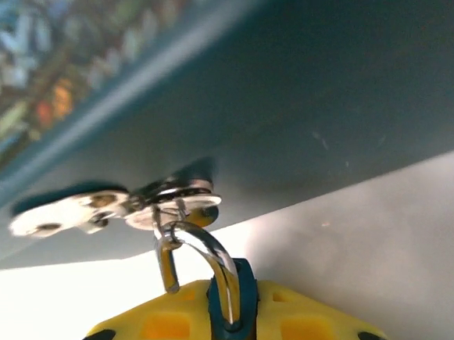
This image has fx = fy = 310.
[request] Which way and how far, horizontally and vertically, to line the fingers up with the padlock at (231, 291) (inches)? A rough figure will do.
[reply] I'd say 0 inches to the left and 1 inch up.
